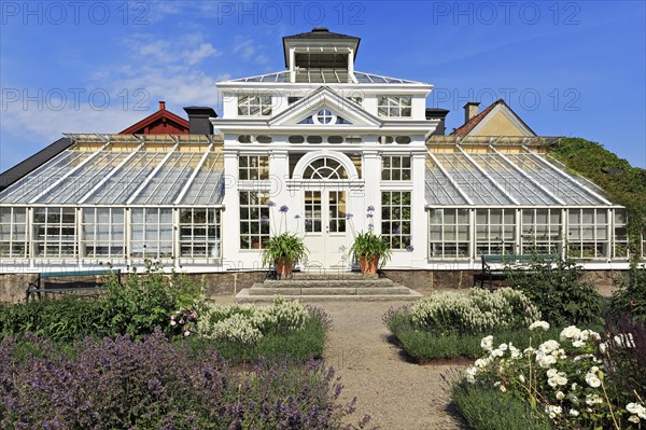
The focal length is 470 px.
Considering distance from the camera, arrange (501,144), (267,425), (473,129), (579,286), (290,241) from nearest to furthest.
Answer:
(267,425), (579,286), (290,241), (501,144), (473,129)

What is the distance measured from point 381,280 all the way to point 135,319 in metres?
7.01

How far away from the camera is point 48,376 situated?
3707 millimetres

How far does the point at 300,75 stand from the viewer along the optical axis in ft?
49.7

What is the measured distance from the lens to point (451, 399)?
4992 mm

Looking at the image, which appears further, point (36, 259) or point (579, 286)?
point (36, 259)

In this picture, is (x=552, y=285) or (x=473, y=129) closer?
(x=552, y=285)

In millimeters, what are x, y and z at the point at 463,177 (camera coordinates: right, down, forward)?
(4676, -1254, 15586)

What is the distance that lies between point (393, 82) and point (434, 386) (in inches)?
418

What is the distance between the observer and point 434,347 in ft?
20.9

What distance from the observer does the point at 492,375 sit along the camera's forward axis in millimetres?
4633

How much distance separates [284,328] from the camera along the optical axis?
7.09 meters

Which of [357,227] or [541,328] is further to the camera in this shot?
[357,227]

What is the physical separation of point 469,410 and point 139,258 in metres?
10.9

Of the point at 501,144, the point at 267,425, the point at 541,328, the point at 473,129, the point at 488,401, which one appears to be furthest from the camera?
the point at 473,129

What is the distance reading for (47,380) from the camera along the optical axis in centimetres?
366

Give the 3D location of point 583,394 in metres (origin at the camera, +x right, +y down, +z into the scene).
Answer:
(2.19, 1.52, 3.95)

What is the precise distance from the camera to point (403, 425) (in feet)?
14.6

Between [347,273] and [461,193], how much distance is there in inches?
176

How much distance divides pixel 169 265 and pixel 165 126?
506 inches

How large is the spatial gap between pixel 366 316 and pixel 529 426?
20.1ft

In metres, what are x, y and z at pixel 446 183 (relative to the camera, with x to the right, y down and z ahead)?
(3.98, -1.01, 15.11)

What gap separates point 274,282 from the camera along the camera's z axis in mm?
11922
